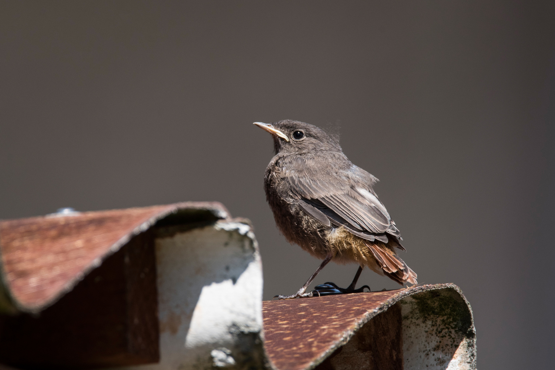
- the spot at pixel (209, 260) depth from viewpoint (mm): 208
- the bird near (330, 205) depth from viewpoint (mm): 359
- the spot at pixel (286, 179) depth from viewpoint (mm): 375
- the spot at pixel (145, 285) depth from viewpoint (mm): 206
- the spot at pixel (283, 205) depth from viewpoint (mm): 371
